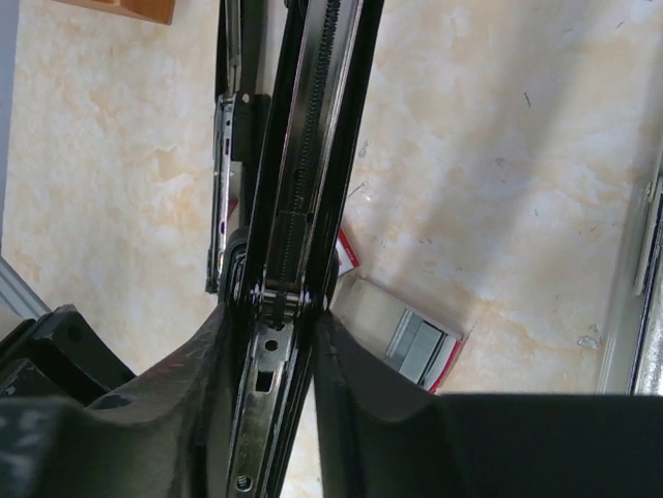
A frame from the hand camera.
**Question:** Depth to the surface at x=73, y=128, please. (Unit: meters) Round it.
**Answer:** About 0.46 m.

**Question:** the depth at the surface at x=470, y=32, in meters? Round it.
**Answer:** About 0.24 m.

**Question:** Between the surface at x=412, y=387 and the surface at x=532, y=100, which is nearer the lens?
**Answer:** The surface at x=412, y=387.

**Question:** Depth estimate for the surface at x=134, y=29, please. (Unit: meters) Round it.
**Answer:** About 0.38 m.

